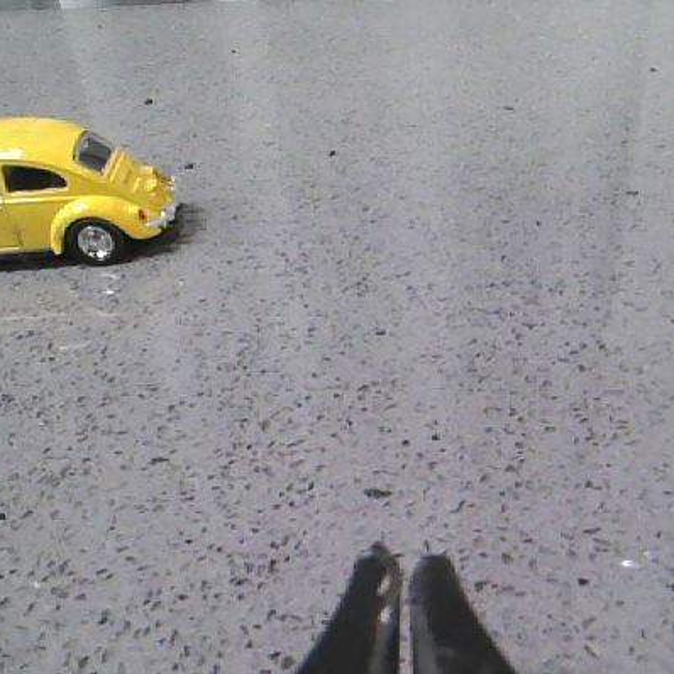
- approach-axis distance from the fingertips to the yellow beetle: 18 cm
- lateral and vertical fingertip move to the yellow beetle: left 12 cm / up 4 cm
